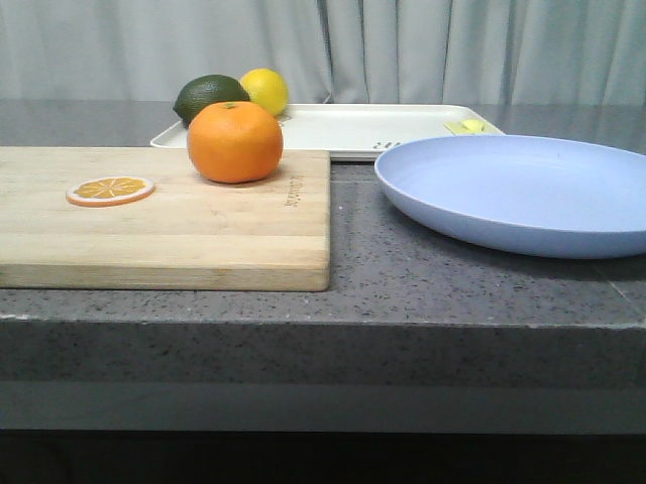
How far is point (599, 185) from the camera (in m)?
0.408
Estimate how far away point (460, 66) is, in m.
0.804
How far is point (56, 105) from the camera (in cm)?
84.1
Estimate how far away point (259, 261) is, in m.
0.263
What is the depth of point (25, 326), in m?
0.248
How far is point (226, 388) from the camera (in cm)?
28.5
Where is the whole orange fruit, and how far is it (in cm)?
(229, 142), 35.6 cm
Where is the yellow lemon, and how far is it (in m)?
(265, 88), 0.641 m
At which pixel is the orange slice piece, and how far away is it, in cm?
(98, 192), 35.8 cm
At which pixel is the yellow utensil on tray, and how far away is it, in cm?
(467, 126), 60.4 cm
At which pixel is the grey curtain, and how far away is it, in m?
(51, 50), 0.804 m
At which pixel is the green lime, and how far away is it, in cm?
(200, 92), 58.5 cm
